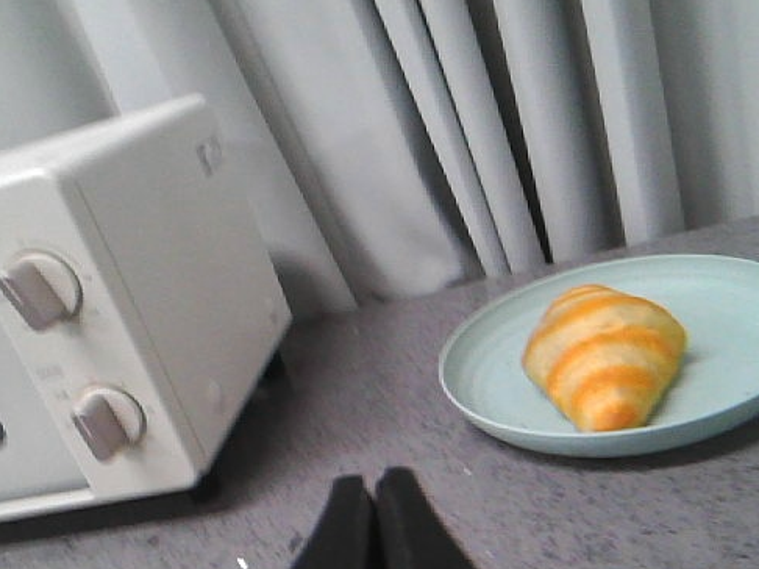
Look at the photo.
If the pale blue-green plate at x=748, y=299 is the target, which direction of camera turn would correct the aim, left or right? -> Right
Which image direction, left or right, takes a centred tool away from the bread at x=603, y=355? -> Left
